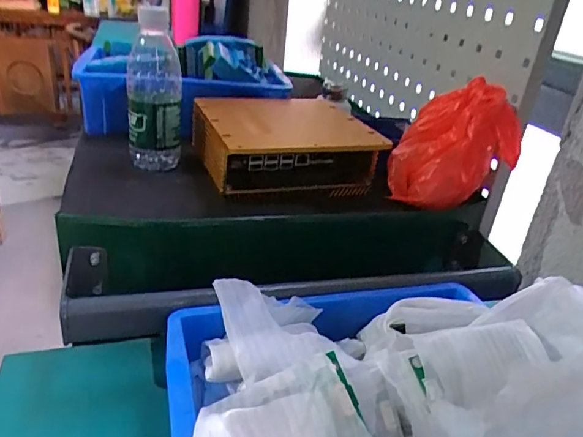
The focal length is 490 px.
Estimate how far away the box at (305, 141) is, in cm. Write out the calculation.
Opposite edges: (192, 143), (393, 145)
True size: about 24.4 cm
Size in pixels = sqrt((393 - 192)^2 + (145 - 143)^2) = 201 px
Distance = focal length * true size / size in pixels = 490 * 24.4 / 201 = 59.5 cm
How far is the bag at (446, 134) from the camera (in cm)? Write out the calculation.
Opposite edges: (390, 195), (516, 110)
True size: about 16.5 cm
Size in pixels = sqrt((516 - 390)^2 + (195 - 110)^2) = 152 px
Distance = focal length * true size / size in pixels = 490 * 16.5 / 152 = 53.2 cm
